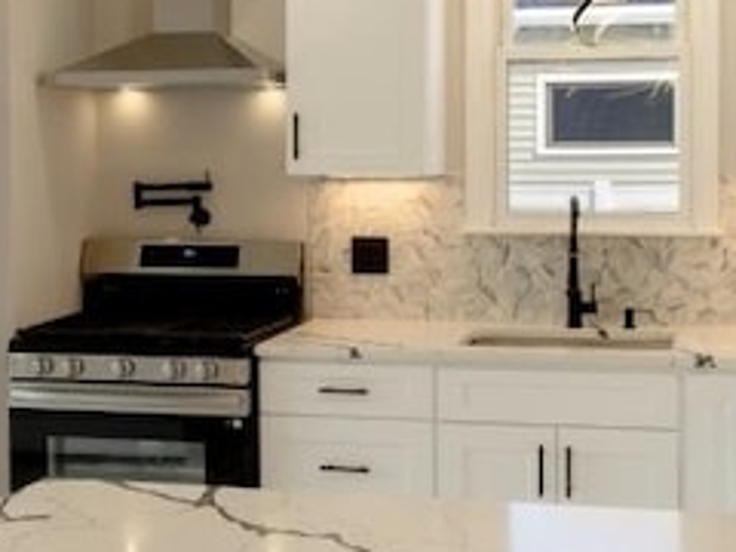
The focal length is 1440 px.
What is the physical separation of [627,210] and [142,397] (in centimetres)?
165

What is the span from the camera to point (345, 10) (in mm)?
4527

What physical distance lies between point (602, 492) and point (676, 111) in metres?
1.26

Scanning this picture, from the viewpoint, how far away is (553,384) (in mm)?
4218

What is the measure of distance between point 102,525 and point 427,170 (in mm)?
2405

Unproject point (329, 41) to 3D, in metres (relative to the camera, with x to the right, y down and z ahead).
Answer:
(-0.12, -0.75, 4.55)

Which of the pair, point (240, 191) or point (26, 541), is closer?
point (26, 541)

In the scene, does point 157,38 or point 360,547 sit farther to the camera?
point 157,38

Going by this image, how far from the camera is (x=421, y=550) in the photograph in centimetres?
220

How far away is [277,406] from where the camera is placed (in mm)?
4356

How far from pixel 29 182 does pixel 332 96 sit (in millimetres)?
1008

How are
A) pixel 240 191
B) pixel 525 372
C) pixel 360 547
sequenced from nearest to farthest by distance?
pixel 360 547 → pixel 525 372 → pixel 240 191

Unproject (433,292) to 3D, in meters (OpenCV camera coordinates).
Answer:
(0.22, 0.05, 4.89)

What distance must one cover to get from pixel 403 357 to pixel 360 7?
112 centimetres

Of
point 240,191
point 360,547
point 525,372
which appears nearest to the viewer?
point 360,547

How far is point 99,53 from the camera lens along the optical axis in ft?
16.2

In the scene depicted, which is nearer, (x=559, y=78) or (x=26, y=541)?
(x=26, y=541)

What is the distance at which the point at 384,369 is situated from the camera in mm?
4323

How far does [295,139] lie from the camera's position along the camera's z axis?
4.63 meters

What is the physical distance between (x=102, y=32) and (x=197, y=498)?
9.41 feet

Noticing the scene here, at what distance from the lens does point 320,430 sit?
14.3 ft

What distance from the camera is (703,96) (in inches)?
180

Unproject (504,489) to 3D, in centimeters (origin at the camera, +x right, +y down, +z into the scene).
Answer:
(40, 62, 428)
